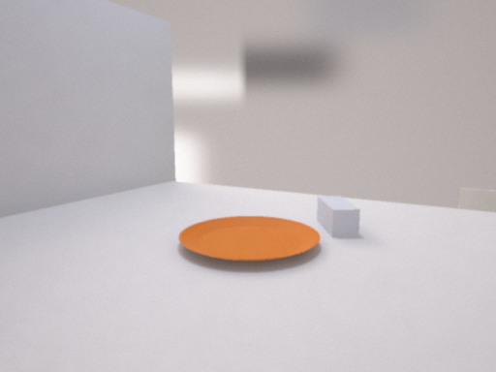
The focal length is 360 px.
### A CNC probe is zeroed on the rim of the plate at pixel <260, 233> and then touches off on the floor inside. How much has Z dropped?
10 mm

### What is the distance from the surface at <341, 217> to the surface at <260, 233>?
114 mm

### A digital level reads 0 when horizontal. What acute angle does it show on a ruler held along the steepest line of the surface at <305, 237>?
24 degrees

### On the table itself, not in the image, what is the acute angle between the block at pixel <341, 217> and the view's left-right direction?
87 degrees

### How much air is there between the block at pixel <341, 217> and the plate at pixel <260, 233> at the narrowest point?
25 mm

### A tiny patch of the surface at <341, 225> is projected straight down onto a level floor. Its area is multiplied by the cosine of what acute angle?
90 degrees

